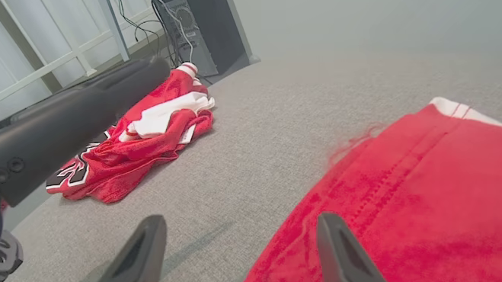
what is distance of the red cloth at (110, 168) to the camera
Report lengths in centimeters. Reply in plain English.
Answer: I'd estimate 36.9cm.
